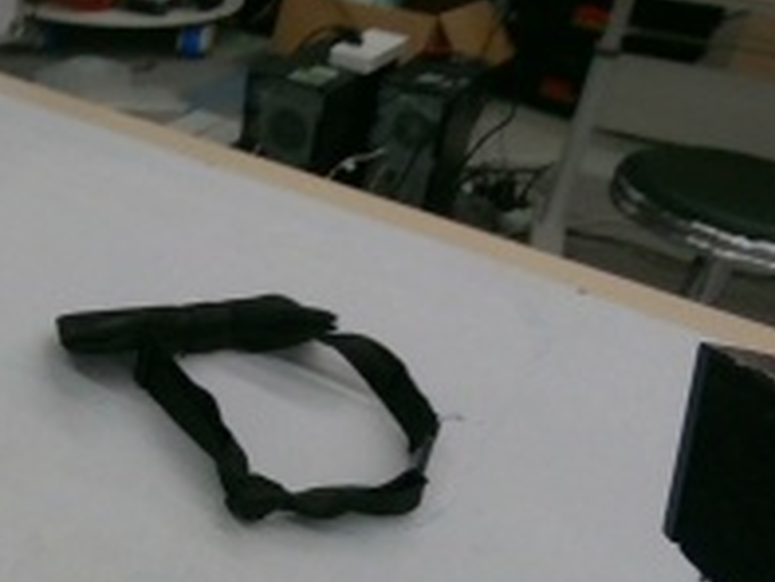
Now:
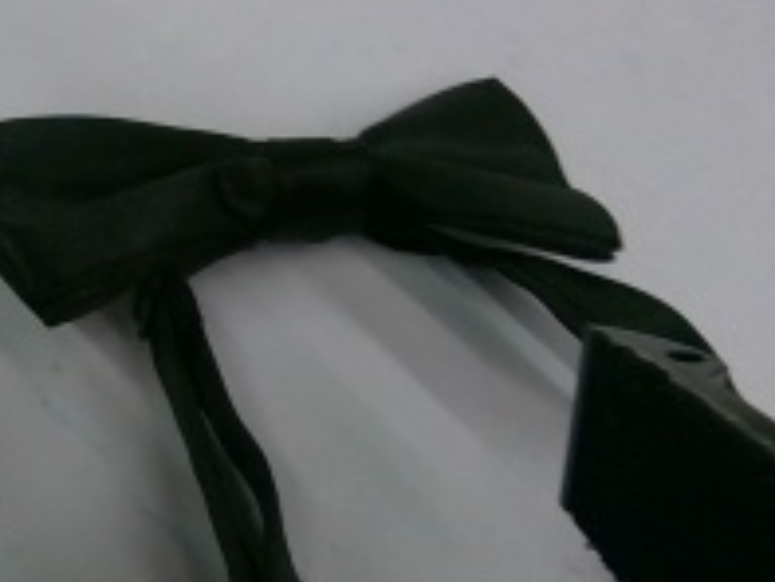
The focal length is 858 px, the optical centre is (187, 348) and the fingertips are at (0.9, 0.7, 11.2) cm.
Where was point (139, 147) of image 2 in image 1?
[124, 311]
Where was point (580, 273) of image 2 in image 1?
[336, 336]
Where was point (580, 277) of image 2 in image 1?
[339, 338]
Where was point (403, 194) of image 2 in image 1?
[247, 317]
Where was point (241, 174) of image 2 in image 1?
[172, 312]
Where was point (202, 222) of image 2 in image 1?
[162, 324]
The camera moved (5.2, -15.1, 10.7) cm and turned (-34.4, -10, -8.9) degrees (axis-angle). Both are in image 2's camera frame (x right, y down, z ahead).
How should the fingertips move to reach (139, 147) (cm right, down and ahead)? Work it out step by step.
Match in image 1: (124, 311)
Lens distortion: small
Without the rotation = (124, 311) rotated by (34.4, 10, 8.9) degrees = (338, -295)
Parallax in y = -295 - 147 = -442 px
Pixels from centre = -295 - 348 = -643 px
Depth = (focal length * move down - pixels from centre * move ahead) / parallax = (858 * (-15.1) - (-643) * 10.7) / (-442) = (-12955.8 - (-6880.1)) / (-442) = -6075.7 / (-442) = 13.7 cm
Right of the camera = (x - centre x) * depth / focal length = (139 - 187) * 13.7 / 858 = -0.8 cm
Down from the camera = (y - centre y) * depth / focal length = (147 - 348) * 13.7 / 858 = -3.2 cm
From the fingertips = (right, down, depth) - fingertips = (-0.8, -3.2, 13.7) - (0.9, 0.7, 11.2) = (-1.7, -3.9, 2.5) cm
If I closed now, would that point be between the fingertips? no
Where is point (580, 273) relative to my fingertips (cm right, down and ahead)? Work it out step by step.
Match in image 1: (336, 336)
Lens distortion: small
Without the rotation = (336, 336) rotated by (34.4, 10, 8.9) degrees = (601, -226)
Parallax in y = -226 - 273 = -499 px
Pixels from centre = -226 - 348 = -574 px
Depth = (focal length * move down - pixels from centre * move ahead) / parallax = (858 * (-15.1) - (-574) * 10.7) / (-499) = (-12955.8 - (-6141.8)) / (-499) = -6814 / (-499) = 13.7 cm
Right of the camera = (x - centre x) * depth / focal length = (580 - 187) * 13.7 / 858 = 6.3 cm
Down from the camera = (y - centre y) * depth / focal length = (273 - 348) * 13.7 / 858 = -1.2 cm
From the fingertips = (right, down, depth) - fingertips = (6.3, -1.2, 13.7) - (0.9, 0.7, 11.2) = (5.4, -1.9, 2.5) cm
If I closed now, would that point be between the fingertips? no
